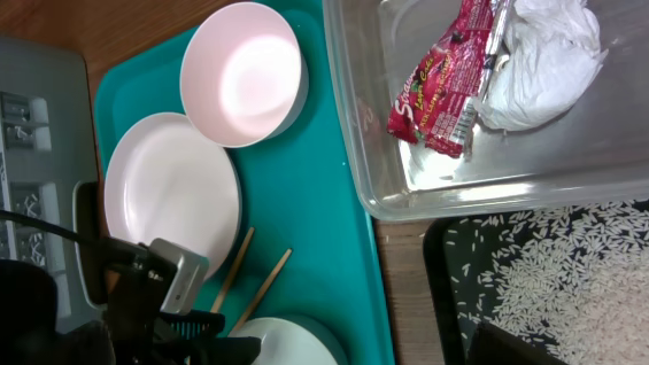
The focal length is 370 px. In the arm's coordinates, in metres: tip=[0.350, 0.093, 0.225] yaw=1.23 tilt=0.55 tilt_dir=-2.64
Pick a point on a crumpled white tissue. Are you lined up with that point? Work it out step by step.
Crumpled white tissue: at (545, 62)
Going straight down, the gripper lands at: (408, 231)
Gap right in the picture: about 0.082 m
Gap up in the picture: about 0.113 m
Picture right, in the arm's axes = (cos(yaw), sin(yaw)) = (cos(1.23), sin(1.23)) = (0.334, 0.942)
Picture up, in the arm's axes = (-sin(yaw), cos(yaw)) = (-0.942, 0.334)
Move = gap right * picture right + gap up * picture up = 0.082 * (0.334, 0.942) + 0.113 * (-0.942, 0.334) = (-0.079, 0.115) m
Goal = tip + move = (0.350, 0.093) + (-0.079, 0.115) = (0.271, 0.208) m
Length of the move = sqrt((-0.079)^2 + 0.115^2) = 0.140 m
Lined up (within 0.02 m)? 0.140 >= 0.02, so no
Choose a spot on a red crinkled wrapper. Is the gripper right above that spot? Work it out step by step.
Red crinkled wrapper: at (441, 96)
Going straight down, the gripper lands at: (408, 231)
Gap right in the picture: about 0.024 m
Gap up in the picture: about 0.101 m
Picture right, in the arm's axes = (cos(yaw), sin(yaw)) = (cos(1.23), sin(1.23)) = (0.334, 0.942)
Picture up, in the arm's axes = (-sin(yaw), cos(yaw)) = (-0.942, 0.334)
Move = gap right * picture right + gap up * picture up = 0.024 * (0.334, 0.942) + 0.101 * (-0.942, 0.334) = (-0.087, 0.056) m
Goal = tip + move = (0.350, 0.093) + (-0.087, 0.056) = (0.263, 0.149) m
Length of the move = sqrt((-0.087)^2 + 0.056^2) = 0.103 m
Lined up (within 0.02 m)? 0.103 >= 0.02, so no
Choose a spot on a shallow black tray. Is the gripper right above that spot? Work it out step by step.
Shallow black tray: at (438, 300)
Going straight down, the gripper lands at: (408, 231)
Gap right in the picture: about 0.025 m
Gap up in the picture: about -0.053 m
Picture right, in the arm's axes = (cos(yaw), sin(yaw)) = (cos(1.23), sin(1.23)) = (0.334, 0.942)
Picture up, in the arm's axes = (-sin(yaw), cos(yaw)) = (-0.942, 0.334)
Move = gap right * picture right + gap up * picture up = 0.025 * (0.334, 0.942) + (-0.053) * (-0.942, 0.334) = (0.058, 0.006) m
Goal = tip + move = (0.350, 0.093) + (0.058, 0.006) = (0.408, 0.099) m
Length of the move = sqrt(0.058^2 + 0.006^2) = 0.058 m
Lined up (within 0.02 m)? 0.058 >= 0.02, so no
